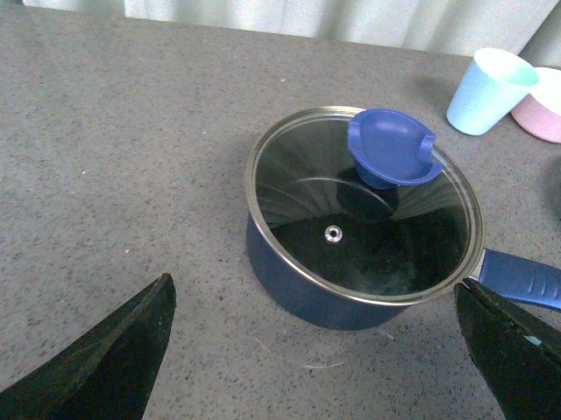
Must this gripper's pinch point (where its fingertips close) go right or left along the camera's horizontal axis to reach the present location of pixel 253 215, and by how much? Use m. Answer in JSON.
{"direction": "left", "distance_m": 0.025}

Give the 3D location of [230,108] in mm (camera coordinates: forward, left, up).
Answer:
(406, 57, 125)

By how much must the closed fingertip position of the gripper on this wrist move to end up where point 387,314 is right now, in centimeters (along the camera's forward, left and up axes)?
(13.8, -6.6, -4.7)

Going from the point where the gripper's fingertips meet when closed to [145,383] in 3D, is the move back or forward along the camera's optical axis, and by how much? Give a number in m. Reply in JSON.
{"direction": "back", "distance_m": 0.018}

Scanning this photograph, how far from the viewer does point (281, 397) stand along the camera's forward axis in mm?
236

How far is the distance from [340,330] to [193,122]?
26.5 centimetres

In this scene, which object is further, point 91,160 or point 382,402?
point 91,160

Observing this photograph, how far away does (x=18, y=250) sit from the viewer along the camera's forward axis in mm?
266

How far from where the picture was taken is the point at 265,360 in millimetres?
249

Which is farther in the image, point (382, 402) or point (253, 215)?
point (382, 402)

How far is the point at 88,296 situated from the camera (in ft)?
0.835

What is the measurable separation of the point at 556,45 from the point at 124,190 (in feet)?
2.355

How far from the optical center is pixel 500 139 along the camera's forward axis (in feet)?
1.498

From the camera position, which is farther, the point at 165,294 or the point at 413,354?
the point at 413,354

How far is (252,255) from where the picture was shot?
270mm

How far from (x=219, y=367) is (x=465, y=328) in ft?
0.617

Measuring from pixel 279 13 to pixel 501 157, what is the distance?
36.1 centimetres

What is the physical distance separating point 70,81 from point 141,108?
9.2 cm

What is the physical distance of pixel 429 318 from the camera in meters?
0.289

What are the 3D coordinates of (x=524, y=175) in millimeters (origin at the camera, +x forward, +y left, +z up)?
(420, -297, 49)

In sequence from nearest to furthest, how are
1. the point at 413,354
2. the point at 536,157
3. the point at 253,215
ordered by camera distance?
the point at 253,215 → the point at 413,354 → the point at 536,157

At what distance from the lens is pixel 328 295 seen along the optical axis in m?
0.200

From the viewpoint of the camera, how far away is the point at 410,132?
22.0 cm

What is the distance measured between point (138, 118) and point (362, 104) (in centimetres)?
27.2

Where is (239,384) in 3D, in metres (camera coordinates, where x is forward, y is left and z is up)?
(0.237, 0.027, -0.115)

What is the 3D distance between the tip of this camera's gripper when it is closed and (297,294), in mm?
129

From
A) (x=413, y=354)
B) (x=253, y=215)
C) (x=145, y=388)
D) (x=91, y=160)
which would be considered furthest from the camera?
(x=91, y=160)
